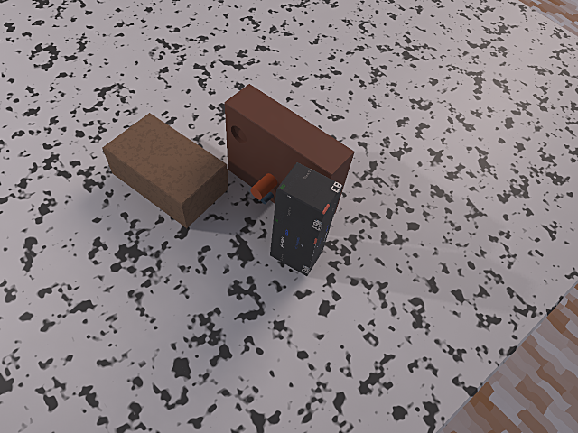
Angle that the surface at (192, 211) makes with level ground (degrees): 90
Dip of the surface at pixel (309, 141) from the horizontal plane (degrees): 0
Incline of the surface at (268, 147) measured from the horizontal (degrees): 90
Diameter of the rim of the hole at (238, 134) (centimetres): 1.6
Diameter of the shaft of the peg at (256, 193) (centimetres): 1.2
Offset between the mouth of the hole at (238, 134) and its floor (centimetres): 0.4
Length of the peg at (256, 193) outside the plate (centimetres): 1.9
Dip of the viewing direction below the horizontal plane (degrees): 57
